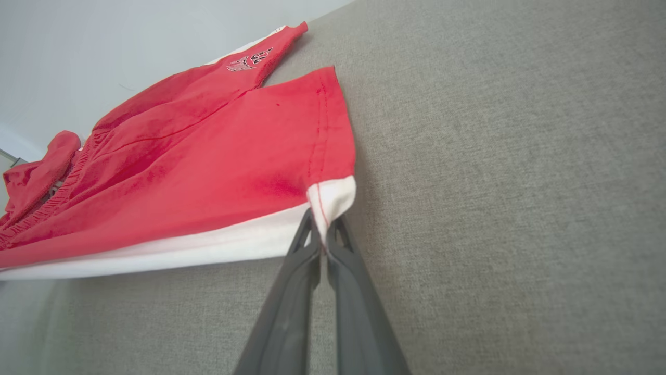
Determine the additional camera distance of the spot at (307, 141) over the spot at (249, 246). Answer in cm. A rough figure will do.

About 2 cm

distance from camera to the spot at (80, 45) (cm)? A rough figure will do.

About 56 cm

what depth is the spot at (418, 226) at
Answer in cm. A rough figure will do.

About 12 cm

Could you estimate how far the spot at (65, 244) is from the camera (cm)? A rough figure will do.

About 17 cm

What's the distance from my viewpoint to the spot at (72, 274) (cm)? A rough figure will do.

About 17 cm

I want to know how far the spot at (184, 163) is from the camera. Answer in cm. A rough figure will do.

About 20 cm

